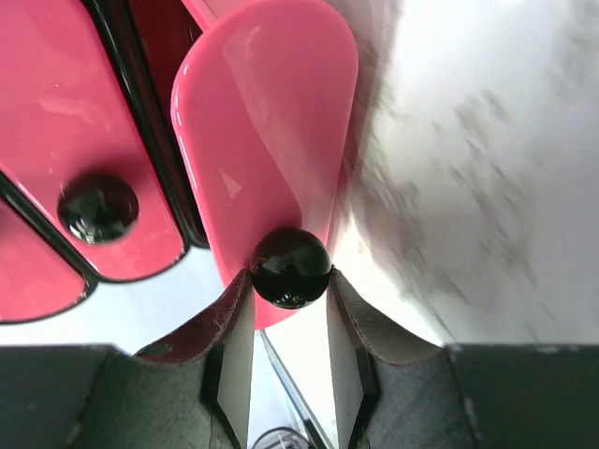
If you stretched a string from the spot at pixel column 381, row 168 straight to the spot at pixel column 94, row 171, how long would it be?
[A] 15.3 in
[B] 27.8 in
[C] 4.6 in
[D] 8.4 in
C
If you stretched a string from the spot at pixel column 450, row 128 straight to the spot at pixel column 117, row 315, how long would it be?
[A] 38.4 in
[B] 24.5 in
B
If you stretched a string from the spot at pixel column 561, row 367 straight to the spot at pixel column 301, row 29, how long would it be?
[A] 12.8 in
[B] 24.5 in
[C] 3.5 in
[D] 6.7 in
C
